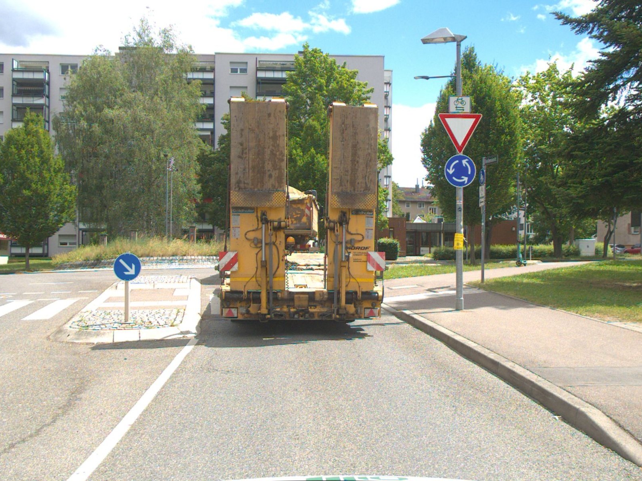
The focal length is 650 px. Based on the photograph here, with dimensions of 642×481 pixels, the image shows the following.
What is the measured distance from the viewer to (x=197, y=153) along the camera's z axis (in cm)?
5628

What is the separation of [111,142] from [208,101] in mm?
23842

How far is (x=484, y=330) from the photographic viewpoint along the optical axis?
383 inches

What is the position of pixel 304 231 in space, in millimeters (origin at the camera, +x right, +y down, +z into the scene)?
(-520, -260, 20548)

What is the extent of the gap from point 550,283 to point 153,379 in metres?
13.4

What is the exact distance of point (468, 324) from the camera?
34.0 ft

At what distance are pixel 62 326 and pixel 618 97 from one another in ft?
47.6

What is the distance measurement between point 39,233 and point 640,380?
45377 mm

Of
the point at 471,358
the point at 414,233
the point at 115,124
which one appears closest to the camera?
the point at 471,358

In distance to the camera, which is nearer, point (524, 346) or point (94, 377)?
point (94, 377)

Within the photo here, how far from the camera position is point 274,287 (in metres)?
9.59

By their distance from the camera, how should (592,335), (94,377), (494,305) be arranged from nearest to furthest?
(94,377) → (592,335) → (494,305)

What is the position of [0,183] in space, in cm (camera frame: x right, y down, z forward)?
(-2149, -364, 4347)

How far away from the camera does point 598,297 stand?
1370 cm

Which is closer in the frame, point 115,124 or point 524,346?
point 524,346

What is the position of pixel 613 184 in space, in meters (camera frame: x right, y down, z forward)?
(7.62, -1.38, 16.84)

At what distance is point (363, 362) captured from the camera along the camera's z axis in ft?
26.9

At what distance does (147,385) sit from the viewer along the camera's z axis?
6827mm

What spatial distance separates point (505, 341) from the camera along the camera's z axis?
8777 mm

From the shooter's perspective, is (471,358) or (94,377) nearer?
(94,377)

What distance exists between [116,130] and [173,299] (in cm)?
4298

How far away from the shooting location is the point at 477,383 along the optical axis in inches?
278

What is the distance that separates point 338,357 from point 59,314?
7004 mm
